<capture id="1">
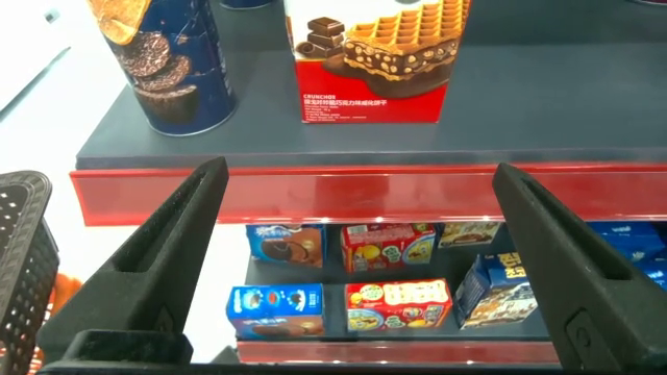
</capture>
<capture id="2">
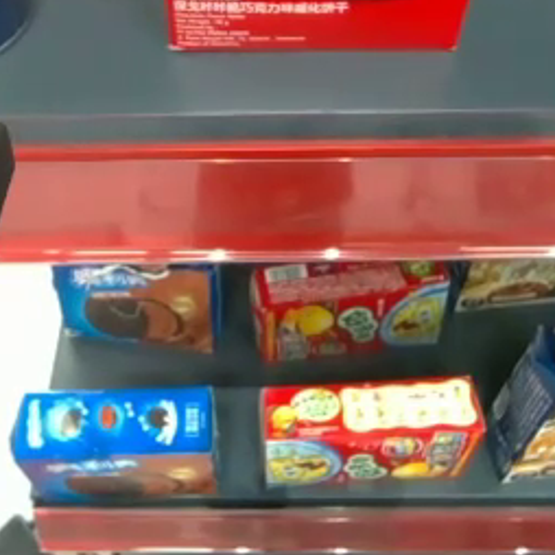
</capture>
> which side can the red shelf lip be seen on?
left
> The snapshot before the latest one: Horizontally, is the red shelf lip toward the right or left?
right
